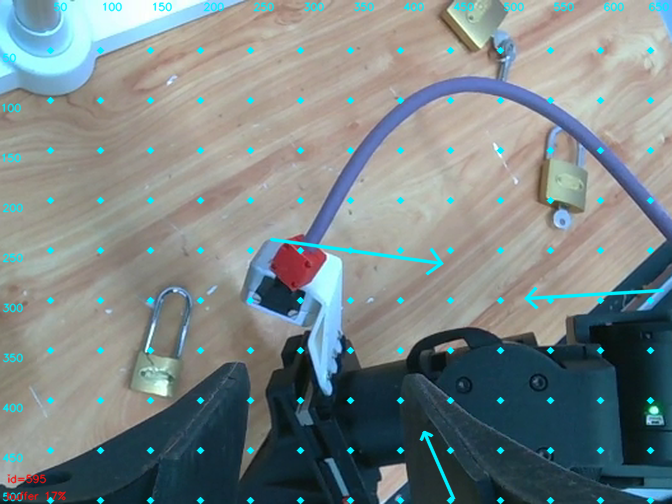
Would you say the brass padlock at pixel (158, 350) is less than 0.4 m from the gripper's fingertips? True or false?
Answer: True
